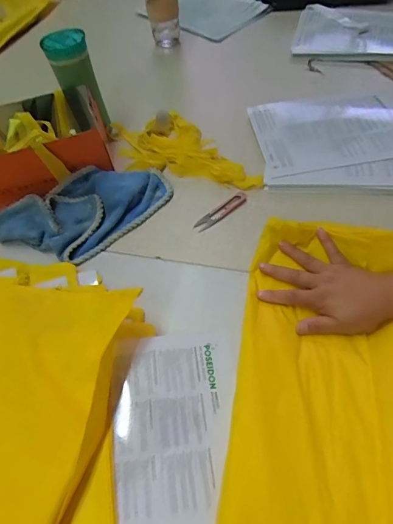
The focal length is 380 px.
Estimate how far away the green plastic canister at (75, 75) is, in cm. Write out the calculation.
Endpoints: (75, 28), (106, 134)
Real size ≈ 20.4 cm
Size in the image = sqrt((106 - 75)^2 + (134 - 28)^2) = 110 px
Depth = focal length * real size / size in the image = 380 * 20.4 / 110 = 70.5 cm
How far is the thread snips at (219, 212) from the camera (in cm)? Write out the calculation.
Endpoints: (194, 228), (245, 194)
Real size ≈ 10.0 cm
Size in the image = sqrt((245 - 194)^2 + (228 - 194)^2) = 61 px
Depth = focal length * real size / size in the image = 380 * 10.0 / 61 = 62.3 cm
